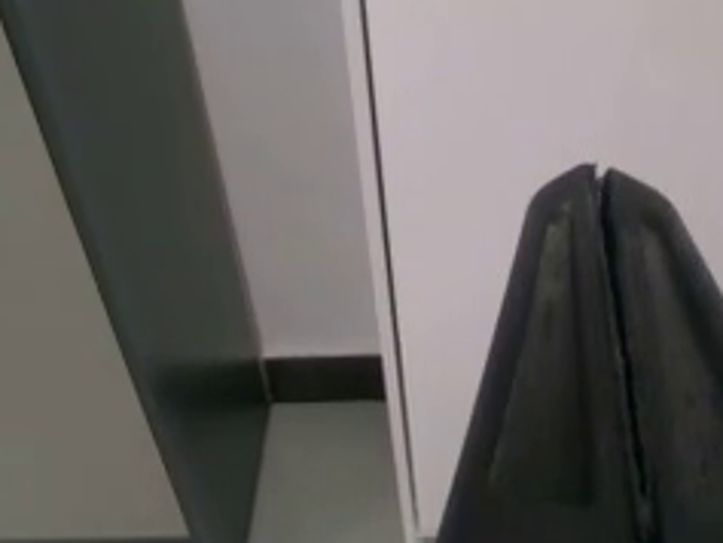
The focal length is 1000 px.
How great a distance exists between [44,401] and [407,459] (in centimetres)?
25.6

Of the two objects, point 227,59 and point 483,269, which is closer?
point 483,269

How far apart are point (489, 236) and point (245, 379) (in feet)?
1.49

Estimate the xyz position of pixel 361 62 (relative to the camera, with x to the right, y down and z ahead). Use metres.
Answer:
(0.001, -0.109, 0.523)

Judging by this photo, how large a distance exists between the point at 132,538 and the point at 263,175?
1.061 ft

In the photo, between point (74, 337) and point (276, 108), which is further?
point (276, 108)

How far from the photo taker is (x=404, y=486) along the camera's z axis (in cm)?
77.1

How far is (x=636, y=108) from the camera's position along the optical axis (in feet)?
1.76

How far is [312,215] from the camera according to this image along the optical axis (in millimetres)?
944

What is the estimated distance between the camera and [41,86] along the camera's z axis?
1.835 ft

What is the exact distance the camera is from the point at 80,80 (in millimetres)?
606

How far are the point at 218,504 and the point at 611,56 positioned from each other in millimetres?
550

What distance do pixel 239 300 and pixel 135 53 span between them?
0.33 m

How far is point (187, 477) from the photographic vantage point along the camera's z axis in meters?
0.81

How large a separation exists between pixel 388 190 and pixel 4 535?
1.558 feet

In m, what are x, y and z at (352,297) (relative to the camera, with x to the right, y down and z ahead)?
(-0.007, 0.026, 1.014)

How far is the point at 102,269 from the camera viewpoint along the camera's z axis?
64.9cm

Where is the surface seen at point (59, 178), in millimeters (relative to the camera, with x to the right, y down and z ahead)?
(-169, -53, 600)

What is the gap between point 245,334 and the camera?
1004 millimetres

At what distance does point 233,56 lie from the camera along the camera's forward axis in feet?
2.74

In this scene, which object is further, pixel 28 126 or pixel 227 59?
pixel 227 59
